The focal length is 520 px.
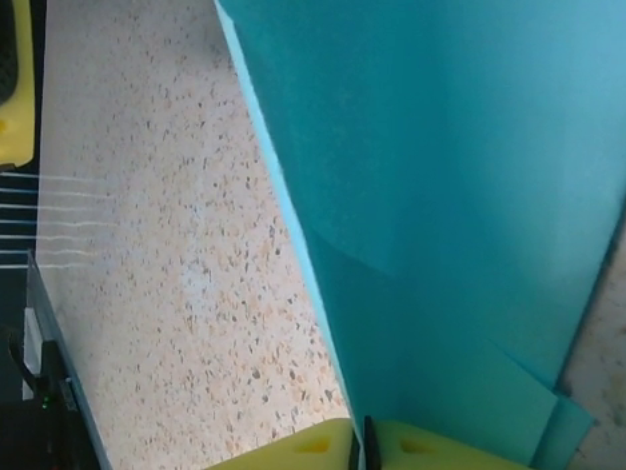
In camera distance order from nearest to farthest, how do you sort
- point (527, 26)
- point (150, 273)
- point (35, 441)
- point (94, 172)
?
point (527, 26), point (150, 273), point (94, 172), point (35, 441)

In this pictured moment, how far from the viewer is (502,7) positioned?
3.00 inches

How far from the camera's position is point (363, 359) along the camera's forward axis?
3.65 inches

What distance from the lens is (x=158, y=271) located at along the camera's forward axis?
9.10 inches

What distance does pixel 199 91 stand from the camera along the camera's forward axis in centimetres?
19.4

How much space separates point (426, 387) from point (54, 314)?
47.8cm

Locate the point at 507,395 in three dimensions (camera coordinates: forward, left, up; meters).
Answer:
(0.078, -0.030, -0.025)

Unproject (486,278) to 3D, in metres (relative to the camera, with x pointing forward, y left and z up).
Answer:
(0.080, -0.027, -0.007)

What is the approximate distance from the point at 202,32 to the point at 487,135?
14.3 cm

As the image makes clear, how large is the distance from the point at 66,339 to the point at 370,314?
40.4cm

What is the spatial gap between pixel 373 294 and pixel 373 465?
3.1 cm

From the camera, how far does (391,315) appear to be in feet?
0.30

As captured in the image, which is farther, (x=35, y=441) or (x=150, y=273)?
(x=35, y=441)

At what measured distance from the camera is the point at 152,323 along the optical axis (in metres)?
0.24

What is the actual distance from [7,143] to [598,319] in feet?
0.31

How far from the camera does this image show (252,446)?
0.506 feet

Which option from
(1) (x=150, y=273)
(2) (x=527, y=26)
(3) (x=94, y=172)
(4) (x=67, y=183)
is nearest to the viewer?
(2) (x=527, y=26)

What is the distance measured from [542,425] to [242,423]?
0.11 m

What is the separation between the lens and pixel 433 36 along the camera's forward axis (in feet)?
0.28

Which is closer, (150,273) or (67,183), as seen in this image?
(150,273)

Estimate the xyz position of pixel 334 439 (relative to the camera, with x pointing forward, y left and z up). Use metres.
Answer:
(0.078, -0.003, -0.031)

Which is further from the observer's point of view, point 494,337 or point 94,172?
point 94,172

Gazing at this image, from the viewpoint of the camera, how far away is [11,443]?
0.36 meters
